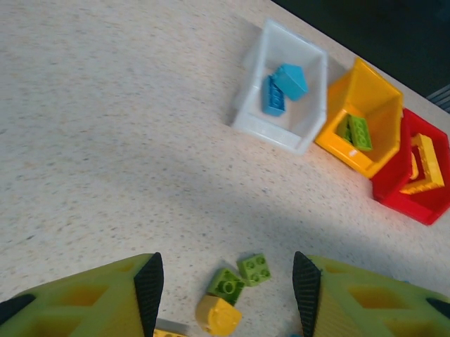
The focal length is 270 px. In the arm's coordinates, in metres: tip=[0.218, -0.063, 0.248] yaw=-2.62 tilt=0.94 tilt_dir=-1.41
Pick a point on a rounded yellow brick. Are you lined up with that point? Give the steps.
Rounded yellow brick: pixel (219, 315)
Going straight down, the gripper lands at: (133, 274)
Offset right in the picture ≈ 0.082 m
Offset up in the picture ≈ -0.039 m
Picture right, in the arm's axes = (cos(yaw), sin(yaw)) = (cos(-2.62), sin(-2.62)) = (-0.867, -0.498)
Picture up, in the arm's axes = (-sin(yaw), cos(yaw)) = (0.498, -0.867)
Move = offset right × picture right + offset up × picture up = 0.082 × (-0.867, -0.498) + (-0.039) × (0.498, -0.867) = (-0.091, -0.007) m
Goal = tip + move = (0.218, -0.063) + (-0.091, -0.007) = (0.127, -0.070) m
Distance to move = √((-0.091)² + (-0.007)²) = 0.091 m
Lined up (within 0.02 m)? 0.091 ≥ 0.02, so no
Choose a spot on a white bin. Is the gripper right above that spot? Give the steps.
White bin: pixel (271, 130)
Going straight down, the gripper lands at: (133, 274)
Offset right in the picture ≈ 0.160 m
Offset up in the picture ≈ 0.194 m
Picture right, in the arm's axes = (cos(yaw), sin(yaw)) = (cos(-2.62), sin(-2.62)) = (-0.867, -0.498)
Picture up, in the arm's axes = (-sin(yaw), cos(yaw)) = (0.498, -0.867)
Move = offset right × picture right + offset up × picture up = 0.160 × (-0.867, -0.498) + 0.194 × (0.498, -0.867) = (-0.042, -0.248) m
Goal = tip + move = (0.218, -0.063) + (-0.042, -0.248) = (0.176, -0.311) m
Distance to move = √((-0.042)² + (-0.248)²) = 0.252 m
Lined up (within 0.02 m)? 0.252 ≥ 0.02, so no
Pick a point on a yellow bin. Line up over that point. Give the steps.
Yellow bin: pixel (345, 152)
Going straight down, the gripper lands at: (133, 274)
Offset right in the picture ≈ 0.306 m
Offset up in the picture ≈ 0.192 m
Picture right, in the arm's axes = (cos(yaw), sin(yaw)) = (cos(-2.62), sin(-2.62)) = (-0.867, -0.498)
Picture up, in the arm's axes = (-sin(yaw), cos(yaw)) = (0.498, -0.867)
Move = offset right × picture right + offset up × picture up = 0.306 × (-0.867, -0.498) + 0.192 × (0.498, -0.867) = (-0.170, -0.319) m
Goal = tip + move = (0.218, -0.063) + (-0.170, -0.319) = (0.048, -0.382) m
Distance to move = √((-0.170)² + (-0.319)²) = 0.361 m
Lined up already (within 0.02 m)? 0.361 ≥ 0.02, so no
